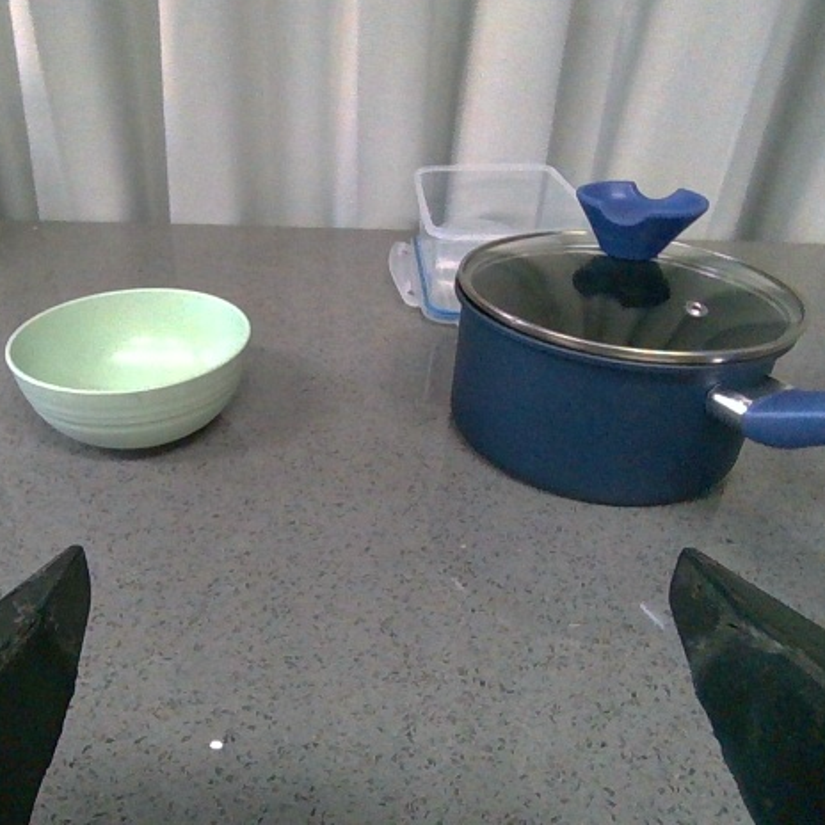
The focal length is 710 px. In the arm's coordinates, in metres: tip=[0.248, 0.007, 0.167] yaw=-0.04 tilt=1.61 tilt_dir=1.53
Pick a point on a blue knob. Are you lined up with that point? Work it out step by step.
Blue knob: pixel (633, 224)
Going straight down, the gripper lands: below the picture
Gap right in the picture ≈ 0.147 m
Gap up in the picture ≈ 0.258 m
Picture right, in the arm's axes = (cos(yaw), sin(yaw)) = (cos(-0.04), sin(-0.04)) = (0.999, -0.040)
Picture up, in the arm's axes = (-sin(yaw), cos(yaw)) = (0.040, 0.999)
Move = gap right × picture right + gap up × picture up = 0.147 × (0.999, -0.040) + 0.258 × (0.040, 0.999) = (0.157, 0.252) m
Target = tip + move = (0.248, 0.007) + (0.157, 0.252) = (0.405, 0.259) m
Distance to move = √(0.157² + 0.252²) = 0.297 m
Lined up (within 0.02 m)? 0.297 ≥ 0.02, so no
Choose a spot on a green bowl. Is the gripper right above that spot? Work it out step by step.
Green bowl: pixel (132, 367)
Going straight down, the gripper lands: below the picture
Gap right in the picture ≈ -0.123 m
Gap up in the picture ≈ 0.332 m
Picture right, in the arm's axes = (cos(yaw), sin(yaw)) = (cos(-0.04), sin(-0.04)) = (0.999, -0.040)
Picture up, in the arm's axes = (-sin(yaw), cos(yaw)) = (0.040, 0.999)
Move = gap right × picture right + gap up × picture up = -0.123 × (0.999, -0.040) + 0.332 × (0.040, 0.999) = (-0.110, 0.337) m
Target = tip + move = (0.248, 0.007) + (-0.110, 0.337) = (0.138, 0.344) m
Distance to move = √((-0.110)² + 0.337²) = 0.354 m
Lined up (within 0.02 m)? 0.354 ≥ 0.02, so no
